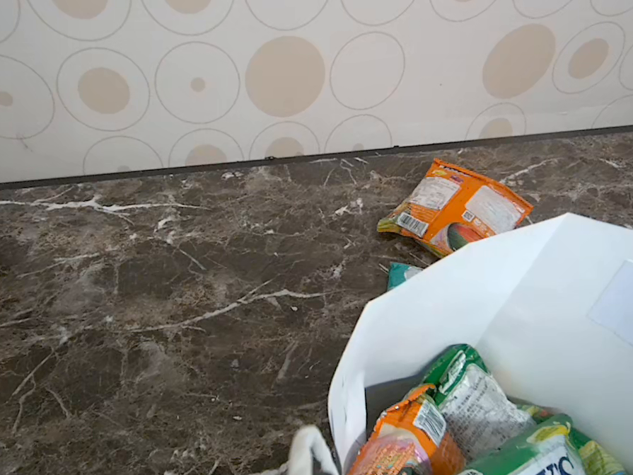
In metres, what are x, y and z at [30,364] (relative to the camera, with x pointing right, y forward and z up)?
(-0.271, 0.441, -0.111)

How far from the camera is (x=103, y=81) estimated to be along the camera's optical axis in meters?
0.555

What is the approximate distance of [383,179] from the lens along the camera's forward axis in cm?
64.3

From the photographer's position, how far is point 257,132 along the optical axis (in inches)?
25.82

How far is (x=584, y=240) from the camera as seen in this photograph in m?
0.234

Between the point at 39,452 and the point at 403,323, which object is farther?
the point at 39,452

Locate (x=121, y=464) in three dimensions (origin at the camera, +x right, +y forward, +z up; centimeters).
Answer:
(-16.4, 39.4, -17.6)

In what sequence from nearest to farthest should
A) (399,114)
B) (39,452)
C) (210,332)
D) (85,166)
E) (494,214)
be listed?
(39,452), (210,332), (494,214), (85,166), (399,114)

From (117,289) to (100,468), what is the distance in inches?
6.74

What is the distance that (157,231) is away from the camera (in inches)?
21.86

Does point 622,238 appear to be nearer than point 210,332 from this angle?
Yes

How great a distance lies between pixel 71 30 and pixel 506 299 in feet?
1.663

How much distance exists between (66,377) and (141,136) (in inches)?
12.07

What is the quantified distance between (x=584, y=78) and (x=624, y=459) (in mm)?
604

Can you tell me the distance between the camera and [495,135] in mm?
758

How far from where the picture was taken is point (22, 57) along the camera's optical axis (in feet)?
1.688

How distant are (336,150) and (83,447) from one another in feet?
1.568

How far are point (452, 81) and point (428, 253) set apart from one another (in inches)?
10.07

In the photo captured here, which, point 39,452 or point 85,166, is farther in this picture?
point 85,166

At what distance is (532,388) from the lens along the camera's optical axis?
0.306m

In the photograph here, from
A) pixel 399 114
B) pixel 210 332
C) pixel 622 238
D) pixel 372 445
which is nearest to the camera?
pixel 622 238

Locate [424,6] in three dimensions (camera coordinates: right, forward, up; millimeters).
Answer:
(133, 587, 268)

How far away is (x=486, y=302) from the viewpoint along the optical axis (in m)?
0.282
